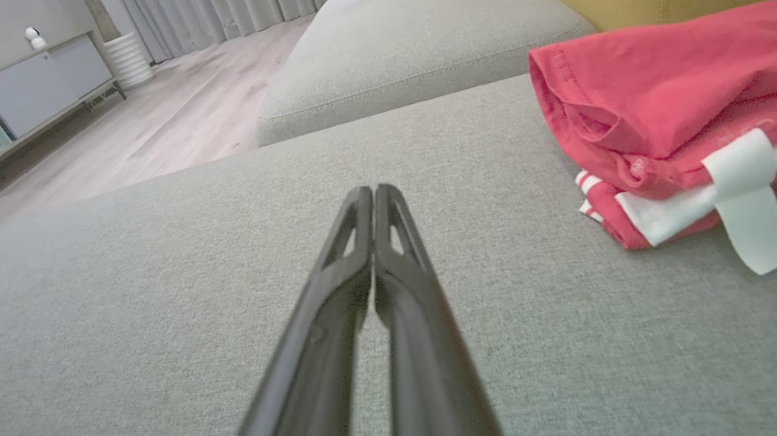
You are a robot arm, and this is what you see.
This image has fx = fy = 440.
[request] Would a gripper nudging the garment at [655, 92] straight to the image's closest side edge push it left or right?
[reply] right
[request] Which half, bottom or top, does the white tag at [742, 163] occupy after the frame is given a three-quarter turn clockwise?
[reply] top
